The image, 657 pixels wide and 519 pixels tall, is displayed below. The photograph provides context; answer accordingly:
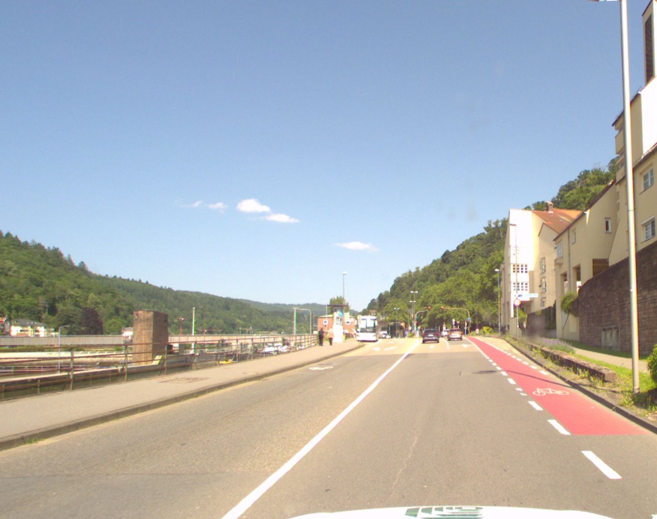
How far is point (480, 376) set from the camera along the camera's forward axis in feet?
44.0

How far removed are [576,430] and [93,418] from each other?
8.20 metres

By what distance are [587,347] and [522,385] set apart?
13812 millimetres

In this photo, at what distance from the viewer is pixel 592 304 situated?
2375cm

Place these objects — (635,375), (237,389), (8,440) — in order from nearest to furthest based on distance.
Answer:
1. (8,440)
2. (635,375)
3. (237,389)

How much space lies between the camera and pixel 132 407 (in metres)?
10.4

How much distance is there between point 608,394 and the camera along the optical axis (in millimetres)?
8268

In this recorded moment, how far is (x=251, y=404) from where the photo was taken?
35.0 ft

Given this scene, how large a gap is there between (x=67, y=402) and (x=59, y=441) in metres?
3.06

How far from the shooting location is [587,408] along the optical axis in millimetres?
7651

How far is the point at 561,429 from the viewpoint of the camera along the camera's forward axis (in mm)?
6102

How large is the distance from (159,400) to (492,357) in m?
14.8

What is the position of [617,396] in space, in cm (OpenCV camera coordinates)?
(548, 254, 795)

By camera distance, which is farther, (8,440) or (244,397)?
(244,397)

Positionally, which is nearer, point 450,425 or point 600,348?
point 450,425

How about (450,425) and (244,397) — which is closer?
(450,425)

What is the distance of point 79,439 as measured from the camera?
26.5 ft

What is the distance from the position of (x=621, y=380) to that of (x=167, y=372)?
45.8ft

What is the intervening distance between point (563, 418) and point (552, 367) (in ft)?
25.4

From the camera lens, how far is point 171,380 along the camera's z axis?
49.1ft

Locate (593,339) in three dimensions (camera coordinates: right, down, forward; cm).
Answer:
(1440, 417, 2340)

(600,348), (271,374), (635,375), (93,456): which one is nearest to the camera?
(93,456)

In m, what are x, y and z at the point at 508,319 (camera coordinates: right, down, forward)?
(27.79, 8.96, 69.50)
